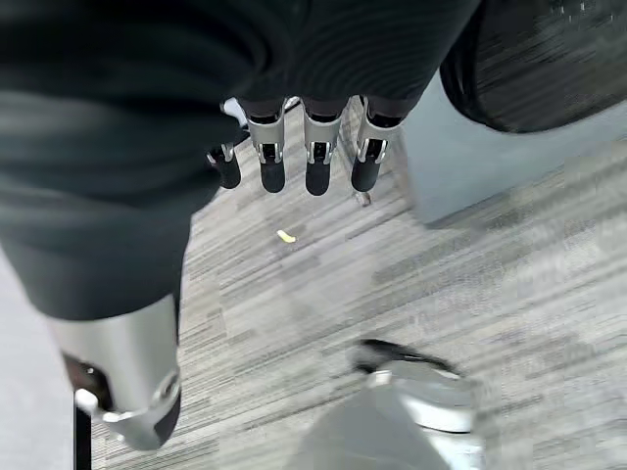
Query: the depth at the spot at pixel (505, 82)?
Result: ~28.5 centimetres
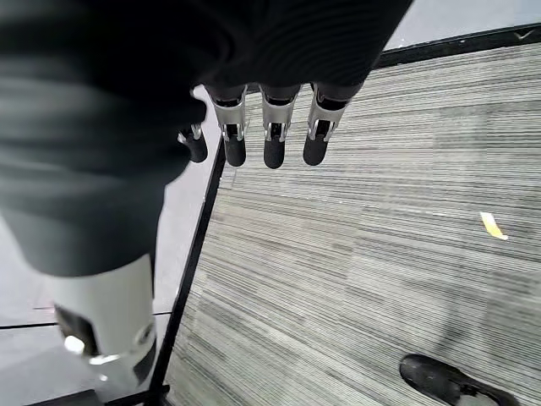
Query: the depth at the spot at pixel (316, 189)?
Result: ~74.4 centimetres
